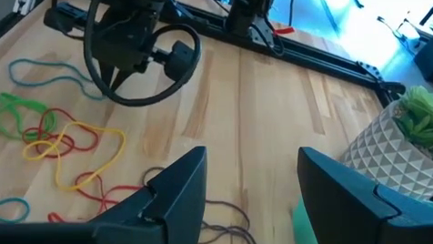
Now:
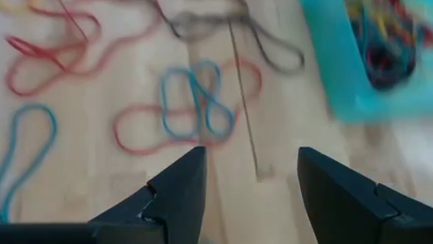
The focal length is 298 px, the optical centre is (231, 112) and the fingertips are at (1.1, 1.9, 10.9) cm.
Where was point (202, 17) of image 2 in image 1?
[210, 225]
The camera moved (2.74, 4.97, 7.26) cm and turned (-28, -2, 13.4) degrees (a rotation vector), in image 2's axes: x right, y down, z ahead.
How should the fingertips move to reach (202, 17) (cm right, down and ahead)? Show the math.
In image 1: (210, 225)
Lens distortion: small
With the camera's turn undone = (210, 225) rotated by (28, 2, -13.4) degrees = (230, 76)
Parallax in y = 76 − 17 = 59 px
Pixels from centre = 76 − 112 = -36 px
Depth = (focal length × move down − pixels from centre × move ahead) ÷ parallax = (298 × 4.97 − (-36) × 7.26) ÷ 59 = (1481.06 − (-261.36)) ÷ 59 = 1742.42 ÷ 59 = 29.5 cm
Right of the camera = (x − centre x) × depth ÷ focal length = (202 − 231) × 29.5 ÷ 298 = -2.9 cm
Down from the camera = (y − centre y) × depth ÷ focal length = (17 − 112) × 29.5 ÷ 298 = -9.4 cm
Offset = (right, down, depth) − fingertips = (-2.9, -9.4, 29.5) − (1.1, 1.9, 10.9) = (-4.0, -11.3, 18.6) cm
If I closed now, would that point be between the fingertips? no
